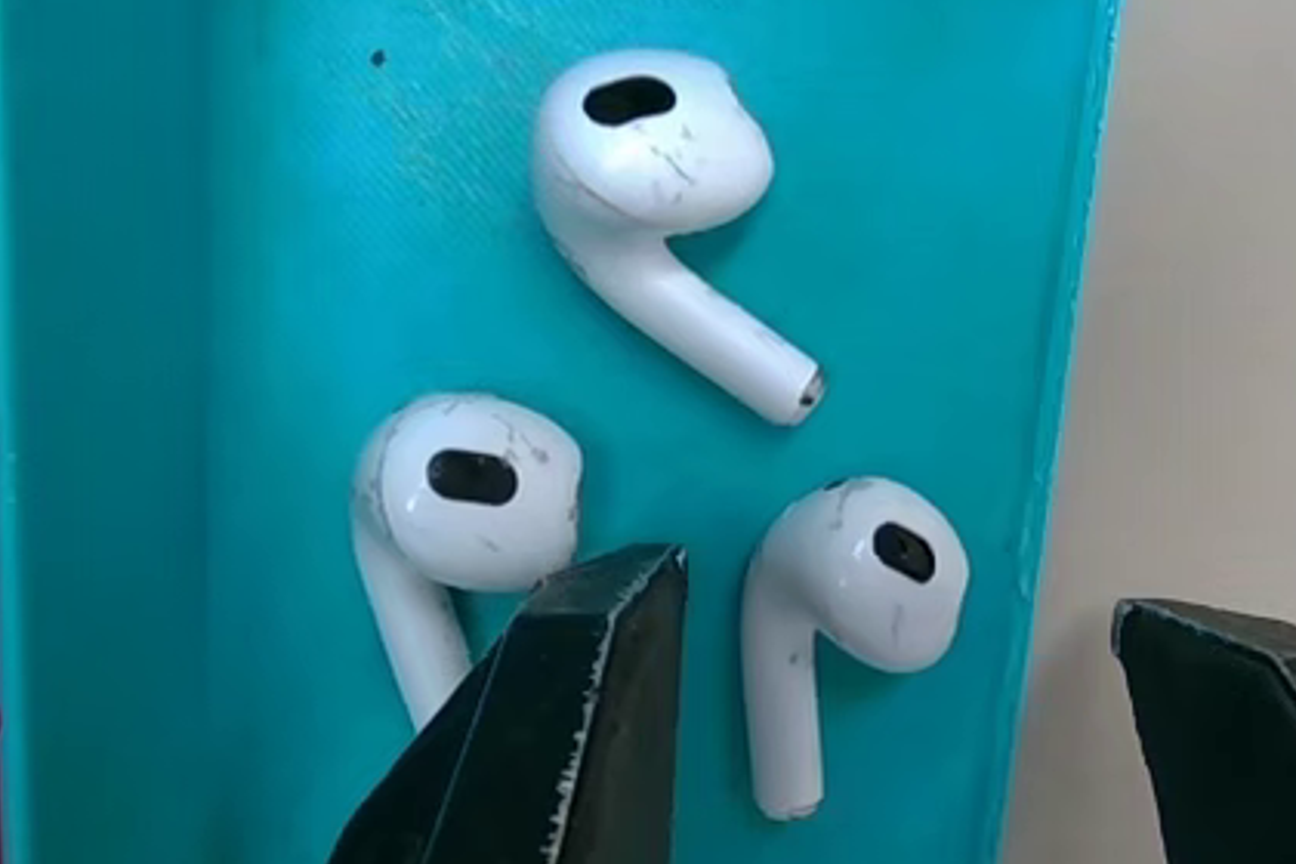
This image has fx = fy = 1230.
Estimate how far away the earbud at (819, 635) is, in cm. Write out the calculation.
True size ≈ 2.4 cm
Opposite edges: (747, 721), (930, 503)
Size in the image = √((930 − 747)² + (721 − 503)²) = 285 px
Depth = focal length × true size / size in the image = 1230 × 2.4 / 285 = 10.4 cm
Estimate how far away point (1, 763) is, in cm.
8.1
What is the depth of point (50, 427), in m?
0.081
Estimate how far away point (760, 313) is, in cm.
10.5
